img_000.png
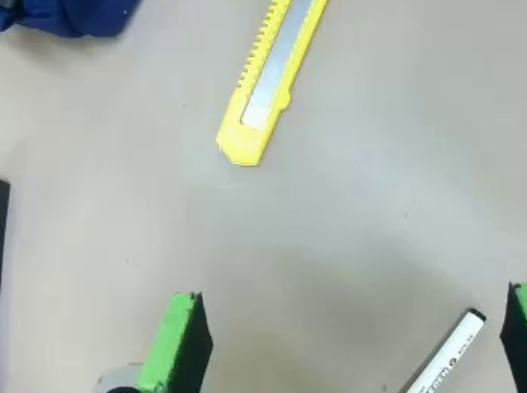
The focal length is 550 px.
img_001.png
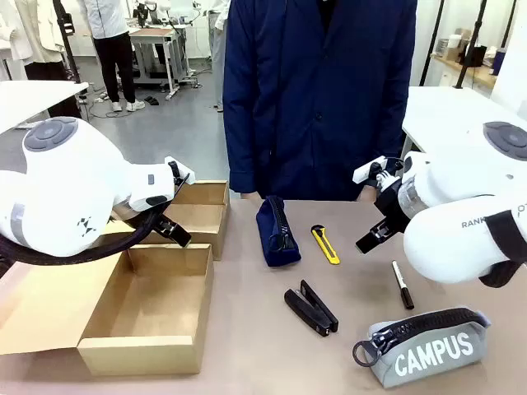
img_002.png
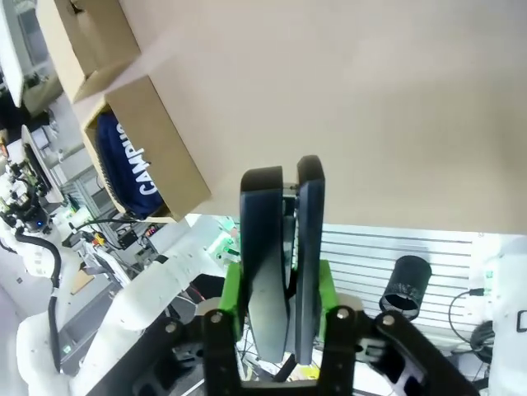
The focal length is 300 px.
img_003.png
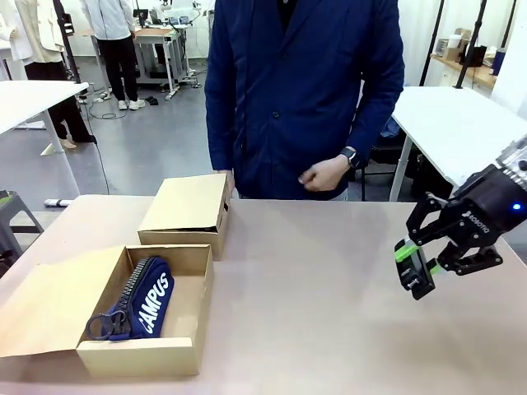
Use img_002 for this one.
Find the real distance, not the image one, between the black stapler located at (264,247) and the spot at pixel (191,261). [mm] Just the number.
668

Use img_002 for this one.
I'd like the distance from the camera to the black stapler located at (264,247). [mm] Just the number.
135

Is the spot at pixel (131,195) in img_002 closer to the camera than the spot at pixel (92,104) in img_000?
No

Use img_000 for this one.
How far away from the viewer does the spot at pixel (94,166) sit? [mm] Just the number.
249

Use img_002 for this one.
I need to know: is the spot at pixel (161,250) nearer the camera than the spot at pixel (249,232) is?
No

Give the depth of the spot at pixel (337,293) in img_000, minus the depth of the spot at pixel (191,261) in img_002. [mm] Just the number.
-514

